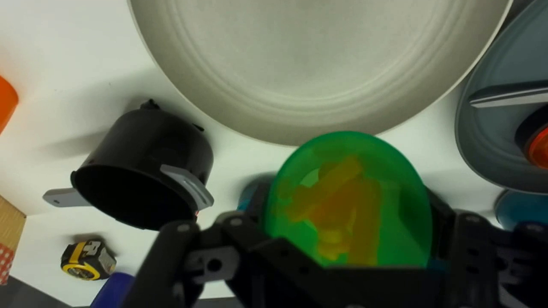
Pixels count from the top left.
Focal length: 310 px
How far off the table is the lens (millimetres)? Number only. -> 264
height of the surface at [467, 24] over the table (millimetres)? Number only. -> 25
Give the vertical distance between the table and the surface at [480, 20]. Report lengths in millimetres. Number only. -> 32
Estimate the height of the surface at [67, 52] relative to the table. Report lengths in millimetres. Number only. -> 0
